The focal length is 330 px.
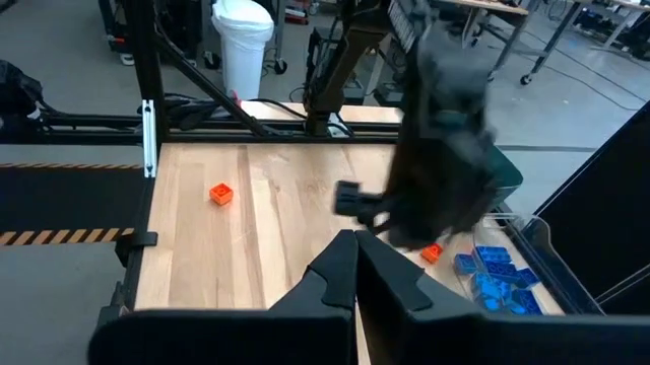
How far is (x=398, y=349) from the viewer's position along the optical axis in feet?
0.209

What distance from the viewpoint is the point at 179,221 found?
22.91 inches

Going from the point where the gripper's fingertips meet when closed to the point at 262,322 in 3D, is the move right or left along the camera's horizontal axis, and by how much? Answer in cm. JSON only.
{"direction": "left", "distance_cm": 1.7}

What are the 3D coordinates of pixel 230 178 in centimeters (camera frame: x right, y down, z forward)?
(-19.8, -1.1, 67.9)

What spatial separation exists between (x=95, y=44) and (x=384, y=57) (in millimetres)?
2270

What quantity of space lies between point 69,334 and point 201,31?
7.015ft

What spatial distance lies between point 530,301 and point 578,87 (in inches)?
177.85

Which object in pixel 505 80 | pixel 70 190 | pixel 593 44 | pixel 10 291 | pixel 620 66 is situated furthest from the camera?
pixel 593 44

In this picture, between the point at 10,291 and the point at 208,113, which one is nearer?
the point at 208,113

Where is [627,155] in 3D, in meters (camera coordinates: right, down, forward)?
(1.236, -0.119, 1.342)

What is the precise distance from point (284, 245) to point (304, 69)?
8.436 feet

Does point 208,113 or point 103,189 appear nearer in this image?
point 103,189

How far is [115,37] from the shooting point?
2261mm

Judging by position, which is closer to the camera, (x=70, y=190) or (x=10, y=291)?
(x=70, y=190)

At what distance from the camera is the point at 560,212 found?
1621 millimetres

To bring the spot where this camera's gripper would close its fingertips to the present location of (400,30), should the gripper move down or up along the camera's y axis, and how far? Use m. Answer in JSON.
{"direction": "up", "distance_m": 0.200}

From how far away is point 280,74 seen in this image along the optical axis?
2.756 m

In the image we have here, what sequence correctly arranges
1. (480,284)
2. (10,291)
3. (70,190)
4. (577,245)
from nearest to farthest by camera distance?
(480,284) → (70,190) → (10,291) → (577,245)

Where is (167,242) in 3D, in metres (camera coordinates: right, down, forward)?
(-0.265, 0.097, 0.546)

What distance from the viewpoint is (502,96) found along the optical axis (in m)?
3.316

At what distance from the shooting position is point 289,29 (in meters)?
3.509

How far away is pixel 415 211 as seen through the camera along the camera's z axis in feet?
1.147

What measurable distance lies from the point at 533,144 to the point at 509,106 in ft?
2.009

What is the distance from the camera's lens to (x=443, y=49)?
1.068 feet

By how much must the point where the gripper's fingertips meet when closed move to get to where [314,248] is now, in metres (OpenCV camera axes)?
(-0.032, 0.098, 0.487)

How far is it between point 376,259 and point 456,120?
0.272 m

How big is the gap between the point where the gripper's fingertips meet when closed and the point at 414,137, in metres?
0.238
